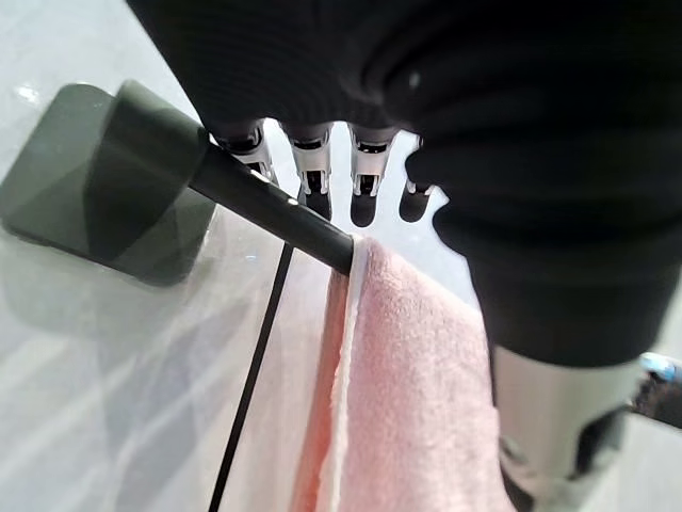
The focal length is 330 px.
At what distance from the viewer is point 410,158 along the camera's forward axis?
0.072 meters

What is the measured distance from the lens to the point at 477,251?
6.6 centimetres

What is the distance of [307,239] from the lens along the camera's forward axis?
0.134 meters

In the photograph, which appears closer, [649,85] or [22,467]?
[649,85]

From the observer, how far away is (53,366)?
117 millimetres

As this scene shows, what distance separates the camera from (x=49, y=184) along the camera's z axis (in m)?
0.121

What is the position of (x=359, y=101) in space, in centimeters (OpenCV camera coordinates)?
(0.3, -4.1, 7.9)

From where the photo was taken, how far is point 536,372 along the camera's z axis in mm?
71

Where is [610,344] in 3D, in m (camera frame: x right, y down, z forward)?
(0.048, 0.013, 0.061)

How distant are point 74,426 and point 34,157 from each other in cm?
9.7

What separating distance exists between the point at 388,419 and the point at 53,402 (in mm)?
125

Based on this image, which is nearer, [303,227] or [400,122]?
[400,122]

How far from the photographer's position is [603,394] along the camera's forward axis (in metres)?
0.066

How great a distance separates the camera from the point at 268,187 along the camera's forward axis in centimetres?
12.3

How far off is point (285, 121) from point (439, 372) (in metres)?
0.136

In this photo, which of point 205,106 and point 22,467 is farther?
point 22,467
